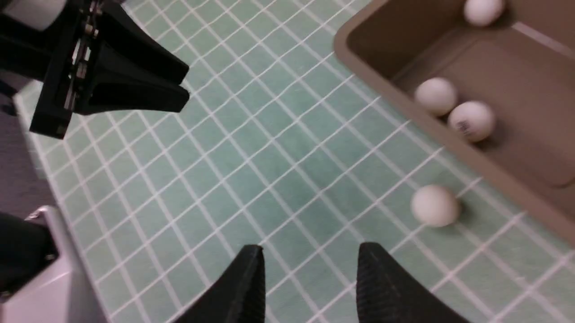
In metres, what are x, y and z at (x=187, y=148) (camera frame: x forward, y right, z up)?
(0.532, -0.141, 0.026)

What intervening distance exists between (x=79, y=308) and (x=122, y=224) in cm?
14.1

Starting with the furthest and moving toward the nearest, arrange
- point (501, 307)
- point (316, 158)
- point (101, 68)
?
point (316, 158) → point (501, 307) → point (101, 68)

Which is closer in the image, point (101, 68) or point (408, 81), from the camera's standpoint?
point (101, 68)

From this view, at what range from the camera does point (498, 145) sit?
421mm

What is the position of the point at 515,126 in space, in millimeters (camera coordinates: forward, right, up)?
(426, 228, 44)

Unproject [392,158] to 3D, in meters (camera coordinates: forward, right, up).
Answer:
(0.450, 0.106, 0.011)

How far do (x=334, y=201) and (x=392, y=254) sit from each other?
8.3 centimetres

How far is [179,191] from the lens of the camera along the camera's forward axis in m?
0.505

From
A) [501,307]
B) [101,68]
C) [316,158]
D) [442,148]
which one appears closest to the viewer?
[101,68]

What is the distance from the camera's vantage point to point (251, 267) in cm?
9.9

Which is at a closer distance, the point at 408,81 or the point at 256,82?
the point at 408,81

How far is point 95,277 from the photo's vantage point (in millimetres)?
484

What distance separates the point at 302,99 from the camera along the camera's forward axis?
52.1cm

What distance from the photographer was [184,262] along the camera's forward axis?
0.460m

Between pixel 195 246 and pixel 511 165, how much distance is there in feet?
1.136

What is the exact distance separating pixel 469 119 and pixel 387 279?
1.170 feet

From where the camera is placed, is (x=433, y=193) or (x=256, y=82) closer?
(x=433, y=193)

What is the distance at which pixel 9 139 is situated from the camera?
5.223 feet

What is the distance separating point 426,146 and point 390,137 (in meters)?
0.041

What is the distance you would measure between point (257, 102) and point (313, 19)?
153mm

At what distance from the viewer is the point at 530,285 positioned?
0.360 meters

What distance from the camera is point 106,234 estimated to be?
1.659ft
